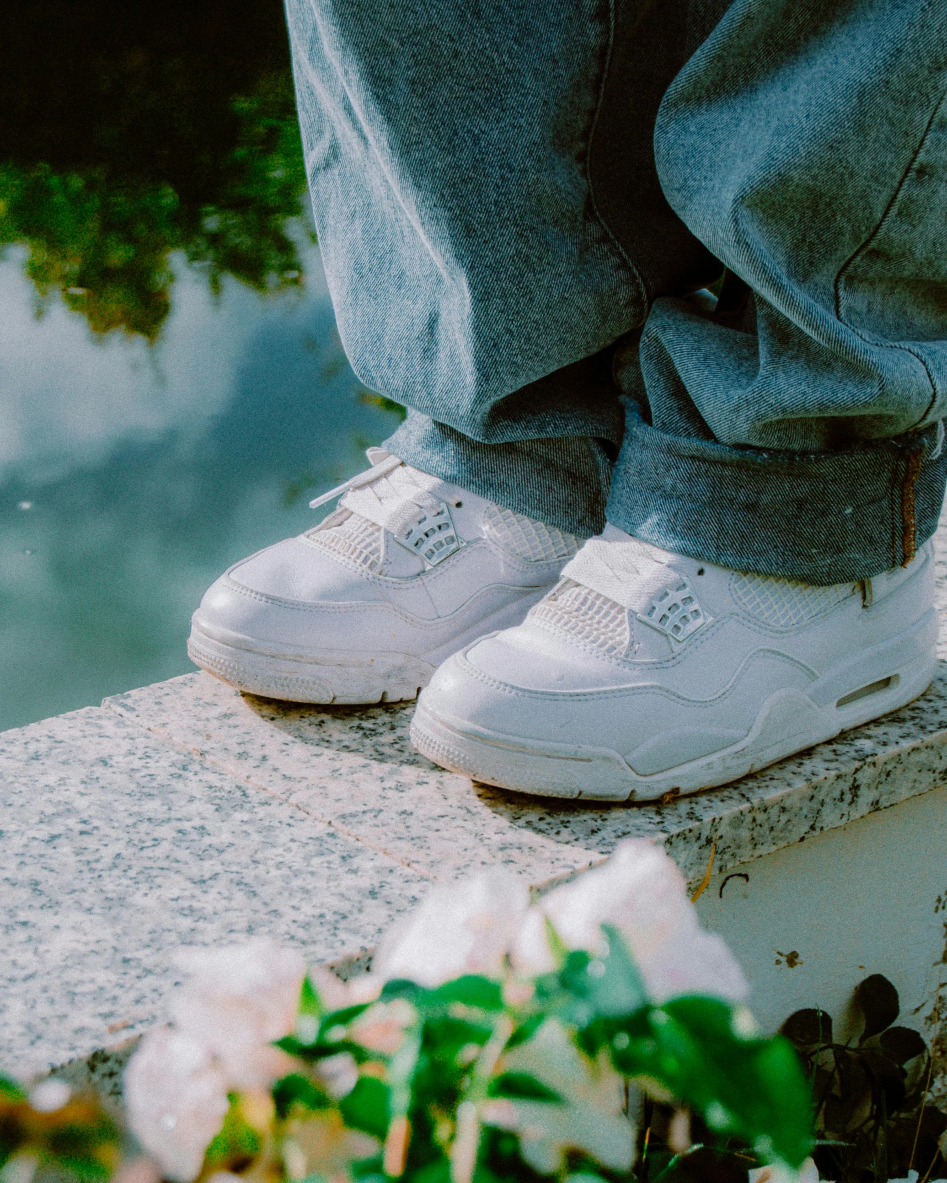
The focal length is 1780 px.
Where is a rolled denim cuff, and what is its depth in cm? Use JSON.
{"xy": [515, 470], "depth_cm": 100.3}
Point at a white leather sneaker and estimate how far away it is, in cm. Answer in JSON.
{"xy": [674, 676], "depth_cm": 91.0}
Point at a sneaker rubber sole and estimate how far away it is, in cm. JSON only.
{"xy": [709, 770], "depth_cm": 90.8}
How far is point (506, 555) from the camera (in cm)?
101.6
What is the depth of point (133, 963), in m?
0.770
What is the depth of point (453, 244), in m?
0.925
